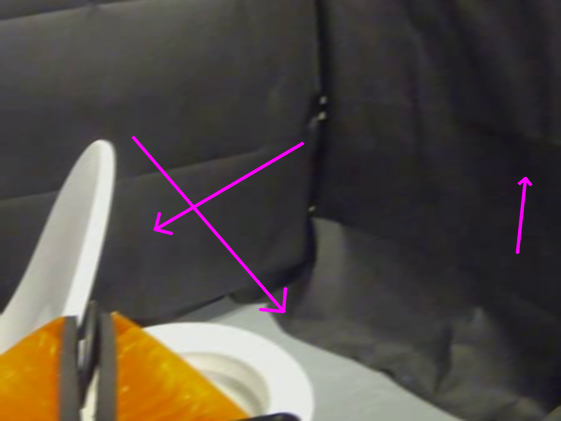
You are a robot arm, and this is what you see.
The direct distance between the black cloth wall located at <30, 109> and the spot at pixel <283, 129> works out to 0.610 metres.
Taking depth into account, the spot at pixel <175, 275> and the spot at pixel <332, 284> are 0.517 metres apart.
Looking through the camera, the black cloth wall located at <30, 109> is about 0.656 metres away.
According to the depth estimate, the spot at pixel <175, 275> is 1.073 metres from the camera.
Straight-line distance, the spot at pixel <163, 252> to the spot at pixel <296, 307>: 0.636 metres.
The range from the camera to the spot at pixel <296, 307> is 1.436 metres.
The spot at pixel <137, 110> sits 0.780 metres from the camera.
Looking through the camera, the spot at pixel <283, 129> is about 1.011 metres away.
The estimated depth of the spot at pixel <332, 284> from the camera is 1.289 metres.
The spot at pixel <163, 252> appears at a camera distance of 1.006 metres.
